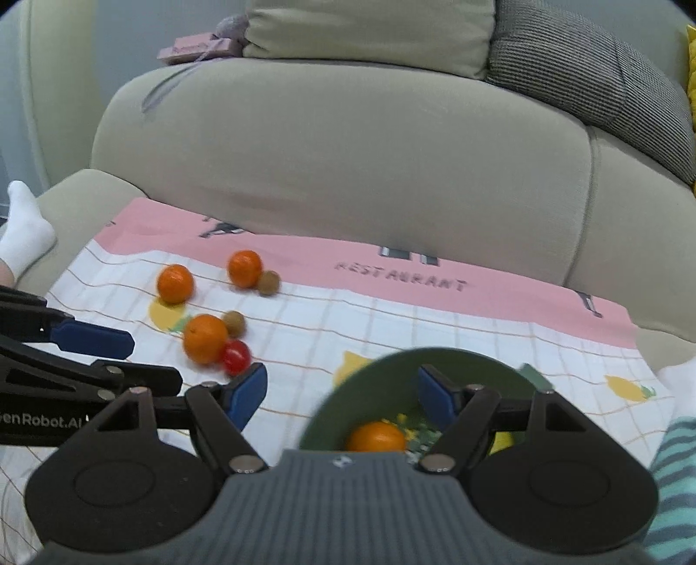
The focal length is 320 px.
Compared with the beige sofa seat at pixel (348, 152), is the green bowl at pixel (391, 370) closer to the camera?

yes

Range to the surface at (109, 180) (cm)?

50.9 centimetres

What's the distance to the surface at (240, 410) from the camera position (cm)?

10.3 centimetres

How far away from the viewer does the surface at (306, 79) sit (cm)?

42.2 centimetres

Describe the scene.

A black gripper with blue pads is in front of a beige sofa covered by a white and pink cloth with a lemon pattern. Several orange, red and brown round items lie on the cloth to the left, and a dark green bowl holding an orange item and other things sits to the right. Cushions rest along the top of the sofa, and another black and blue gripper reaches in from the left.

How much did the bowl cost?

I can't tell the bowl's price from a photo.

